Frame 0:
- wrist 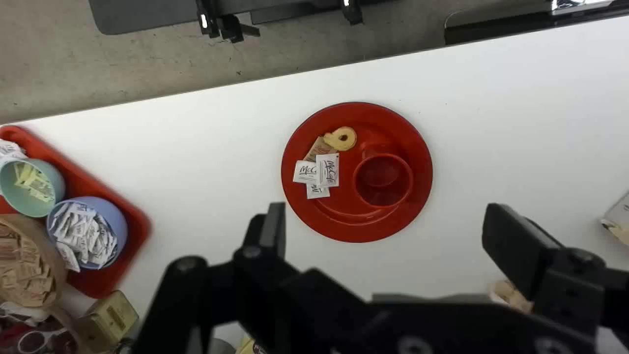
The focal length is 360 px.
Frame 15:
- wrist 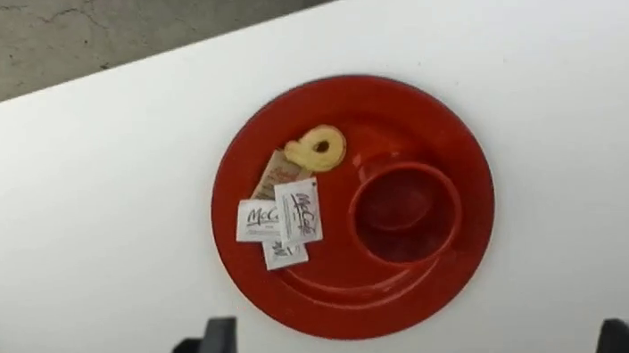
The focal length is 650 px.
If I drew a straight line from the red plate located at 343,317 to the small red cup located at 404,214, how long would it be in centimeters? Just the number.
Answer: 12.0
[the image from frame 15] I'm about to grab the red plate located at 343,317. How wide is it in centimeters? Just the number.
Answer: 26.3
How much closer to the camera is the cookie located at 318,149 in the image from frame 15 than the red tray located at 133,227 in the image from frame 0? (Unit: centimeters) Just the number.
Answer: 14.6
